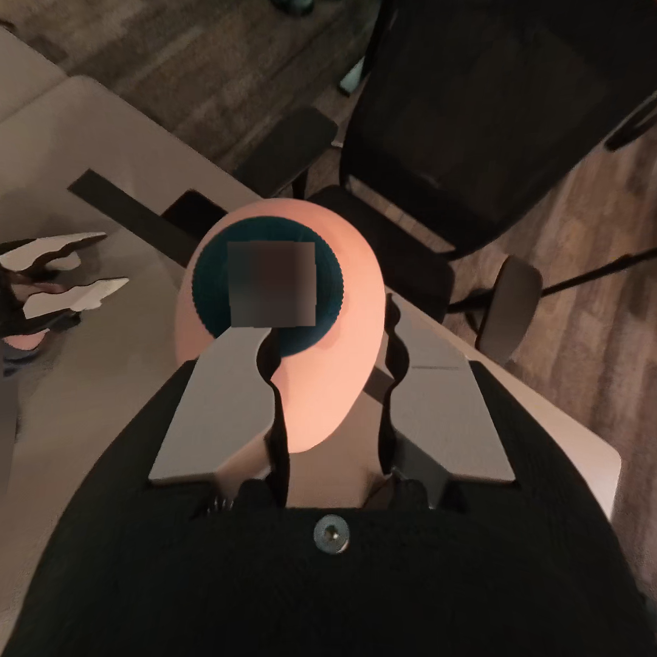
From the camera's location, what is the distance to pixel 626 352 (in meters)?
1.57

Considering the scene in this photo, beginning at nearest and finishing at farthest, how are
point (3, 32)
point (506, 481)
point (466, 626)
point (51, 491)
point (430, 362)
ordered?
point (466, 626) < point (506, 481) < point (430, 362) < point (51, 491) < point (3, 32)

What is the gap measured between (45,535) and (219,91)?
5.494ft

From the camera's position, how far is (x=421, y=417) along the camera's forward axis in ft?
0.24

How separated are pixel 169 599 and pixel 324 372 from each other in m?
0.15

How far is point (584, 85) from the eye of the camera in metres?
0.50

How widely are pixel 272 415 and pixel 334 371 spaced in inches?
4.66

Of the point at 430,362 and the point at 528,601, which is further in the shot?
the point at 430,362

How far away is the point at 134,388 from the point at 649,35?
913mm

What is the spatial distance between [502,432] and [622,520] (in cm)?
197.1

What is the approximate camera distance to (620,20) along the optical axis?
436 millimetres

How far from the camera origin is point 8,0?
49.47 inches

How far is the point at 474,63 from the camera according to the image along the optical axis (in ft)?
1.79

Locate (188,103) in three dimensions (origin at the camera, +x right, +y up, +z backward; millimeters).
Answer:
(-615, 992, -1334)

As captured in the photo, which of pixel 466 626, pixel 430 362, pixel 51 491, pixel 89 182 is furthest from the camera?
pixel 89 182

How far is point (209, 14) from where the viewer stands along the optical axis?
1.46m

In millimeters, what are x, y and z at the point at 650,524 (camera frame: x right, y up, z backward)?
(1463, -884, -1366)

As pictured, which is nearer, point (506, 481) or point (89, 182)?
point (506, 481)

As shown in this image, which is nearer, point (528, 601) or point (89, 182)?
point (528, 601)

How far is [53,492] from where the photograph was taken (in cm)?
39.2

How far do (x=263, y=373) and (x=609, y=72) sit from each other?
75.2 cm

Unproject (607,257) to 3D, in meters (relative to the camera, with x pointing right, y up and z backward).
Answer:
(1.595, 0.410, -1.696)

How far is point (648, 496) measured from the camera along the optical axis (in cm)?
139.8
